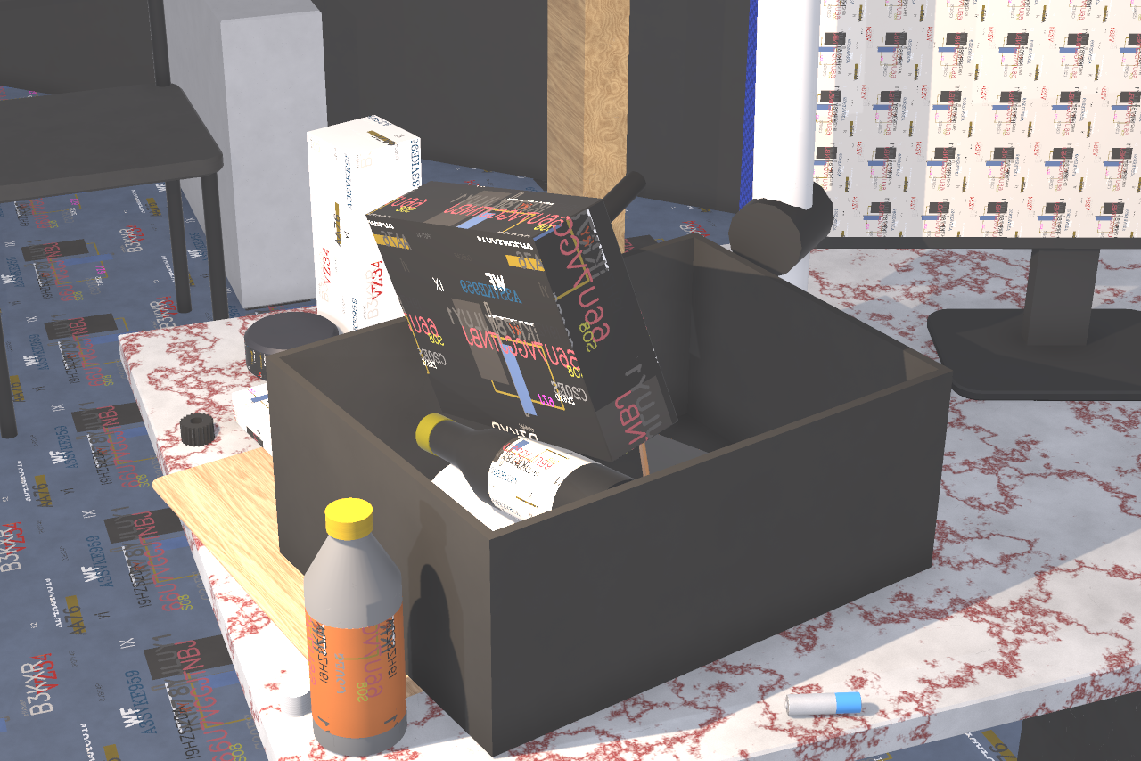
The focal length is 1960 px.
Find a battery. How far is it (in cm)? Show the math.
Position in the image: (823, 703)
Edges: (784, 705), (861, 702)
Span in the image = √((861 - 784)² + (705 - 702)²) = 77 px
Actual span ≈ 5.2 cm
Distance = focal length × actual span / span in the image = 1960 × 5.2 / 77 = 132.4 cm
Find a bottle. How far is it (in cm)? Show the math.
Position in the image: (355, 636)
Edges: (307, 629), (403, 624)
Span in the image = √((403 - 307)² + (629 - 624)²) = 96 px
Actual span ≈ 6.2 cm
Distance = focal length × actual span / span in the image = 1960 × 6.2 / 96 = 126.6 cm
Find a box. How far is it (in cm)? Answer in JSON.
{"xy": [340, 205], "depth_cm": 173.2}
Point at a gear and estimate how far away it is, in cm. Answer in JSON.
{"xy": [197, 429], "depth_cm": 164.5}
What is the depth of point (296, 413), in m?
1.41
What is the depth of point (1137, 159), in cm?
171.4
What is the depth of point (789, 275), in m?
1.63
